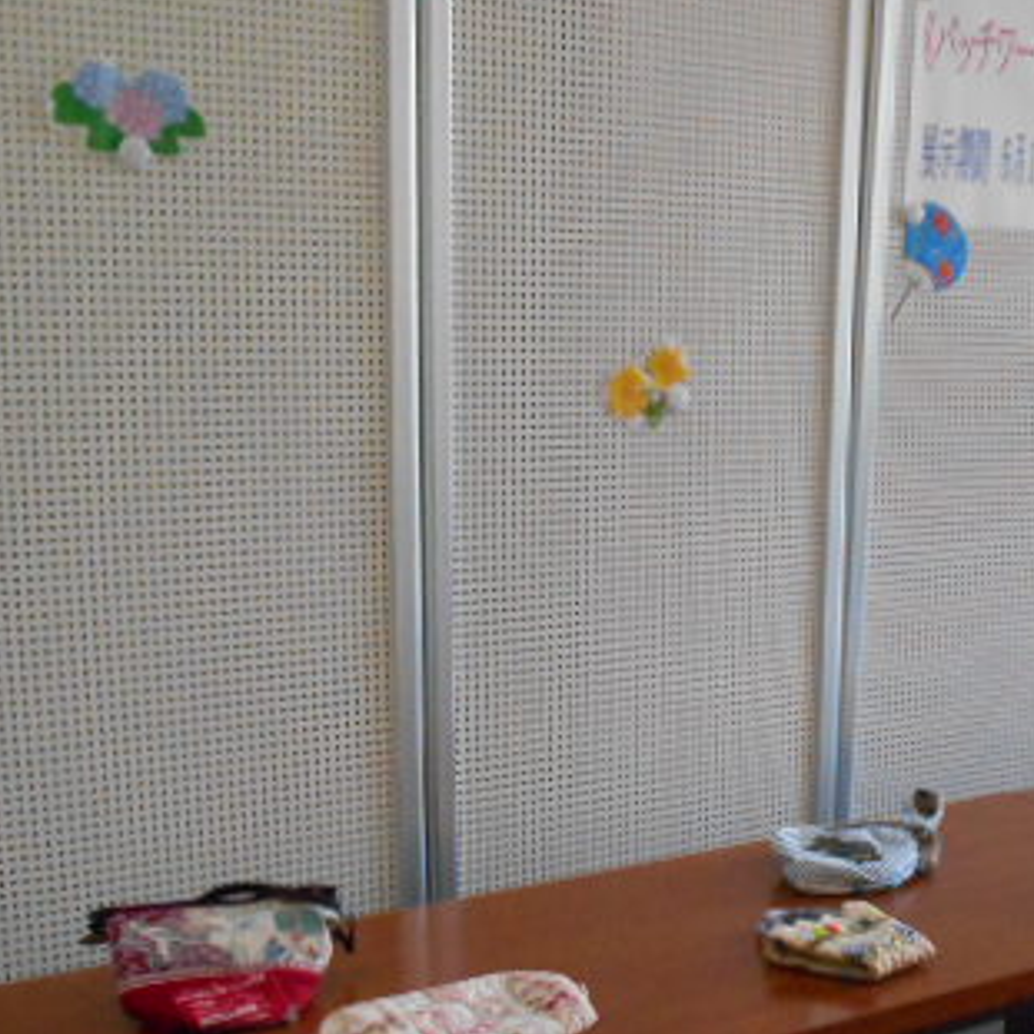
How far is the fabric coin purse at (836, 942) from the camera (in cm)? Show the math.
Edges: (756, 933), (936, 947)
True size ≈ 17.9 cm
Apparent size = sqrt((936 - 756)^2 + (947 - 933)^2) = 181 px
Focal length ≈ 1600 px
Depth = focal length * true size / apparent size = 1600 * 17.9 / 181 = 158.2 cm
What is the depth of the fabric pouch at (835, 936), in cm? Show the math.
Edges: (757, 941), (932, 941)
True size ≈ 17.4 cm
Apparent size = 932 - 757 = 175 px
Depth = focal length * true size / apparent size = 1600 * 17.4 / 175 = 159.1 cm
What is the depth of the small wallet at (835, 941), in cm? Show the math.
Edges: (757, 941), (932, 941)
True size ≈ 17.4 cm
Apparent size = 932 - 757 = 175 px
Depth = focal length * true size / apparent size = 1600 * 17.4 / 175 = 159.1 cm
